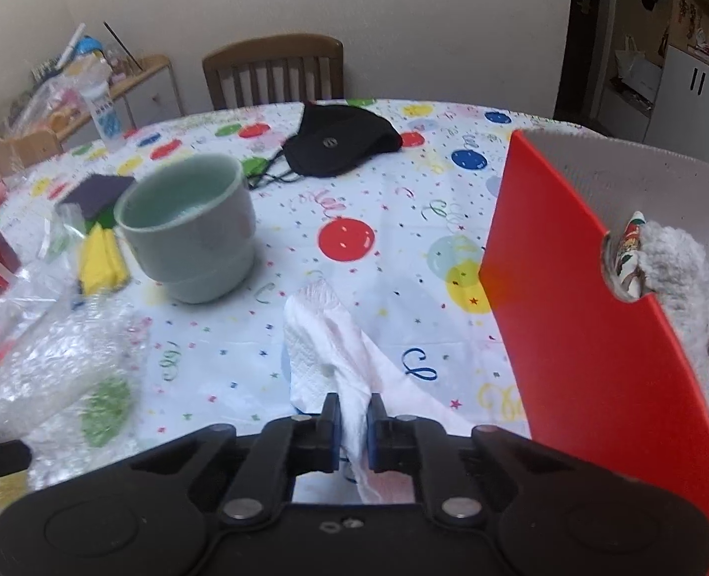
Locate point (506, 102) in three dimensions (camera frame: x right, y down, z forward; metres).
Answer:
(0.504, -0.629, 1.060)

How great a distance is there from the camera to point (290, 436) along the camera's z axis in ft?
0.279

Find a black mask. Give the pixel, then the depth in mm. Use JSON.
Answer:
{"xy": [342, 143], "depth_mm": 345}

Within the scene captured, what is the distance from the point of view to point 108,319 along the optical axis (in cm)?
23.2

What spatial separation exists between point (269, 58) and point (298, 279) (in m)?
1.003

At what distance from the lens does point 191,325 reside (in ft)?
0.730

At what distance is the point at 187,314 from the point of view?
23.0 centimetres

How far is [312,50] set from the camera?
894 mm

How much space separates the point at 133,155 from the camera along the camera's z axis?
437mm

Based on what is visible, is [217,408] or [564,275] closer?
[564,275]

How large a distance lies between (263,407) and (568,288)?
15.6cm

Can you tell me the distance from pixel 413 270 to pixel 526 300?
3.56 inches

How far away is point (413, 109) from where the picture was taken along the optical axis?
0.451m

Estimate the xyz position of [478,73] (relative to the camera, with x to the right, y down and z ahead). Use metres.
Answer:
(0.390, -0.691, 0.996)

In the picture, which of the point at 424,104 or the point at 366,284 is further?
the point at 424,104

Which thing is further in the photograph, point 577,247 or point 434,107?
point 434,107

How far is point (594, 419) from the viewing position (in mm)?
113

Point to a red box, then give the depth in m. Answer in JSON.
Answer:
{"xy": [586, 349], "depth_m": 0.120}

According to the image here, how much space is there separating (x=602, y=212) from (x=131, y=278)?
1.145 ft

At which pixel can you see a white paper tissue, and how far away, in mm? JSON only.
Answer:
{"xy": [327, 344], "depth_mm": 135}
